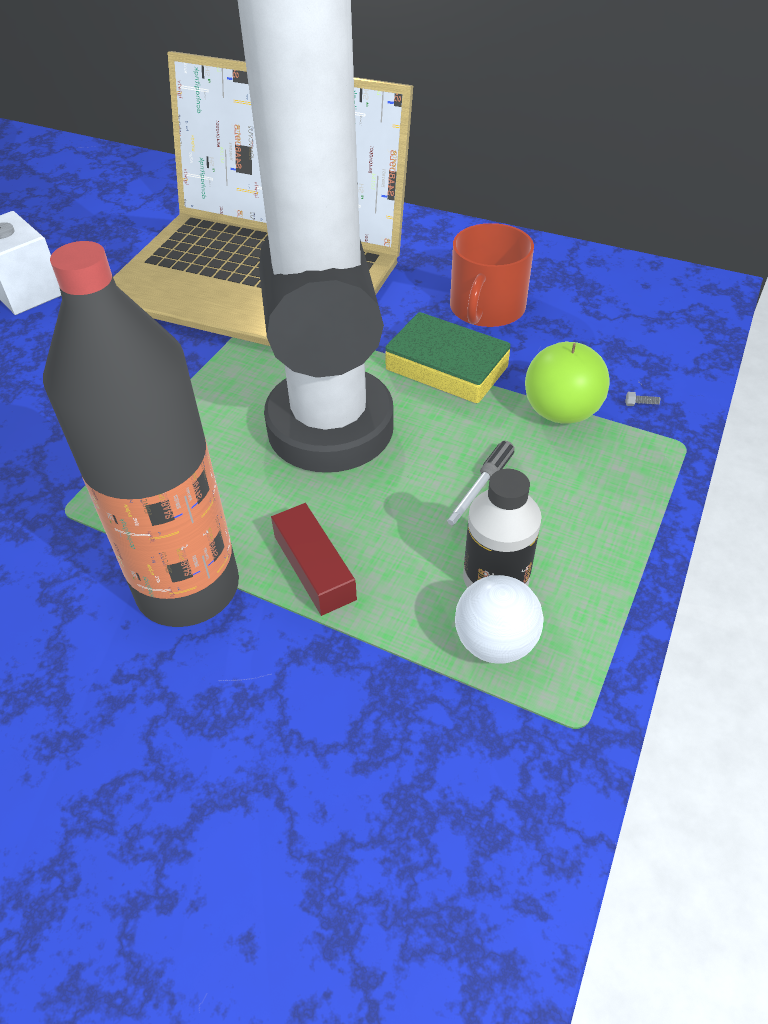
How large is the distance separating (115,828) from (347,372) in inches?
16.00

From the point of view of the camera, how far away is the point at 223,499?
0.759 meters

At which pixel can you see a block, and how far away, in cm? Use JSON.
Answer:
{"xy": [314, 559], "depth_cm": 67.3}

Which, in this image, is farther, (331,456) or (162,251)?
(162,251)

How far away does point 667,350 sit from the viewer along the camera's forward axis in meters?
0.895

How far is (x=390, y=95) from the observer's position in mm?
904

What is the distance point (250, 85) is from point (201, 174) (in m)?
0.518

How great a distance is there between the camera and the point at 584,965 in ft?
1.656

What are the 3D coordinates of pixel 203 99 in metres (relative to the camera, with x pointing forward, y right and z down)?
(0.982, -0.215, -0.492)

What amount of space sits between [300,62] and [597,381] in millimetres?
387

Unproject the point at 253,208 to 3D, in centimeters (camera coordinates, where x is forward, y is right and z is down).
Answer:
(103.5, -16.4, -38.2)

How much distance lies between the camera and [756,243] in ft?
3.442

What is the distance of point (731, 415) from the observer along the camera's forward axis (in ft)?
6.406

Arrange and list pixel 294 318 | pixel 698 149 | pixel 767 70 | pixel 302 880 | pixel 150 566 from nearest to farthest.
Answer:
pixel 302 880
pixel 150 566
pixel 294 318
pixel 767 70
pixel 698 149

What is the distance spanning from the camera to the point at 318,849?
0.552m

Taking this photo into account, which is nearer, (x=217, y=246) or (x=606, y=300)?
(x=606, y=300)

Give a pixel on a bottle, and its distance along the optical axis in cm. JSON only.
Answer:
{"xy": [138, 443], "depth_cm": 51.6}

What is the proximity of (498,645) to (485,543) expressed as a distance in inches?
3.09

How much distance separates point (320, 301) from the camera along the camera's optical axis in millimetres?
644
